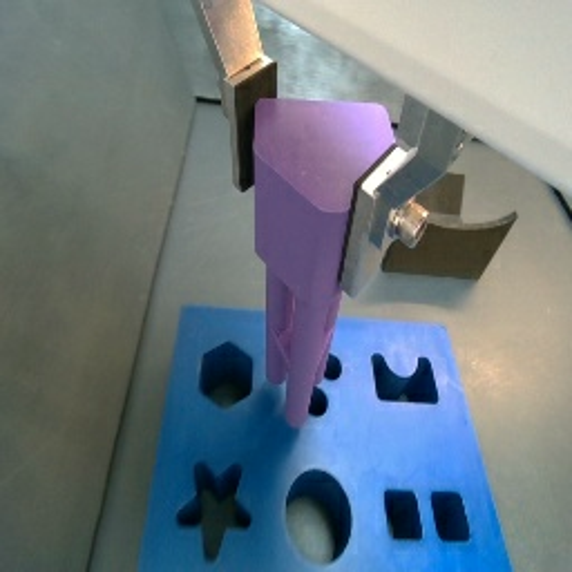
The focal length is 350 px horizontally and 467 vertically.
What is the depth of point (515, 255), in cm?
43.3
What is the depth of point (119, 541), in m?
0.246
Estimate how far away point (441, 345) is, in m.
0.295
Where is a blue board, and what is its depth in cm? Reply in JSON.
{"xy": [387, 447], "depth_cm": 24.7}
